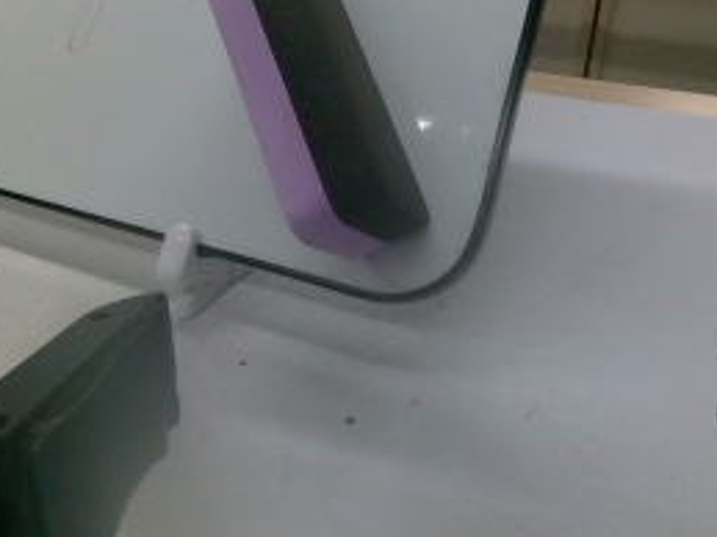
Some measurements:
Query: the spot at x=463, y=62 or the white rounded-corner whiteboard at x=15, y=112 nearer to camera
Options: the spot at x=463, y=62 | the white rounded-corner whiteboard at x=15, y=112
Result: the spot at x=463, y=62
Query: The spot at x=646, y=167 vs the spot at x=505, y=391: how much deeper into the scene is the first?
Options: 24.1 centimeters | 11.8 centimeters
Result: 11.8 centimeters
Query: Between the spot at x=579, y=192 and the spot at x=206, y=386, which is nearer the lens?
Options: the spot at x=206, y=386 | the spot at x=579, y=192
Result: the spot at x=206, y=386
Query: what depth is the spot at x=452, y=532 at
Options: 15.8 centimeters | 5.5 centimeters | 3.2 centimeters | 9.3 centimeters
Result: 15.8 centimeters
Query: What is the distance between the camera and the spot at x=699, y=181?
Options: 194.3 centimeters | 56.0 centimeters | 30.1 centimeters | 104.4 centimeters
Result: 30.1 centimeters
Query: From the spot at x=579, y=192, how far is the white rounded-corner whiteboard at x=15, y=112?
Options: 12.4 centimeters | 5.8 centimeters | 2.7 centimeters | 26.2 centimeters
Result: 26.2 centimeters
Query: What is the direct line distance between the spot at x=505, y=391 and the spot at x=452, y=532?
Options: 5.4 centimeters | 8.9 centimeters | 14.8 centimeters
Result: 5.4 centimeters
